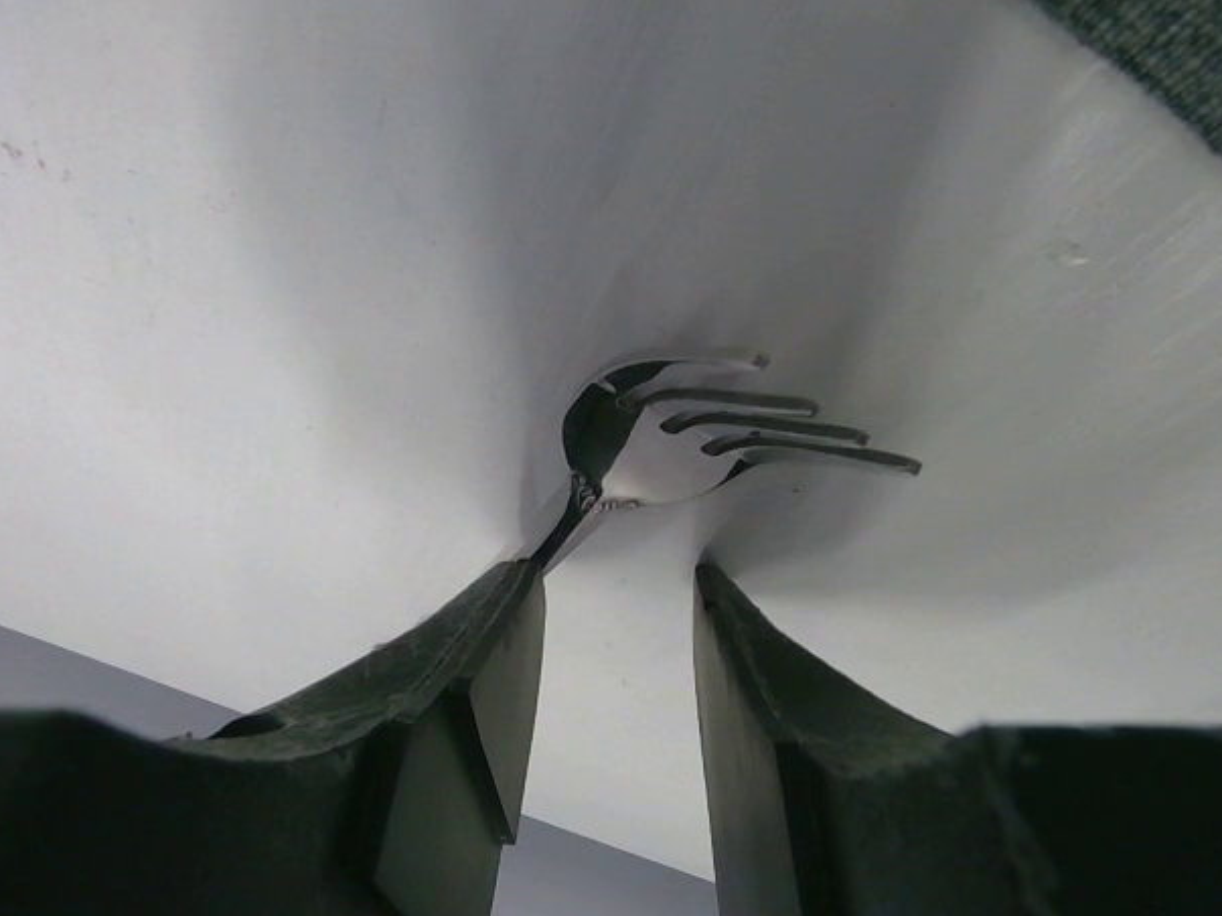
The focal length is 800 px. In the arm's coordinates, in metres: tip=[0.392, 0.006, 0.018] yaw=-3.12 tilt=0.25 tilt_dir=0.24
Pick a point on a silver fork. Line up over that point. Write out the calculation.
Silver fork: pixel (651, 438)
Going straight down, the gripper lands at: (619, 559)
Offset right in the picture ≈ 0.007 m
Offset up in the picture ≈ 0.040 m
Picture right, in the arm's axes = (cos(yaw), sin(yaw)) = (cos(-3.12), sin(-3.12)) = (-1.000, -0.022)
Picture up, in the arm's axes = (-sin(yaw), cos(yaw)) = (0.022, -1.000)
Move = offset right × picture right + offset up × picture up = 0.007 × (-1.000, -0.022) + 0.040 × (0.022, -1.000) = (-0.006, -0.040) m
New position = tip + move = (0.392, 0.006) + (-0.006, -0.040) = (0.386, -0.034) m
Length of the move = √((-0.006)² + (-0.040)²) = 0.040 m
Lined up before the move (within 0.02 m)? 0.040 ≥ 0.02, so no
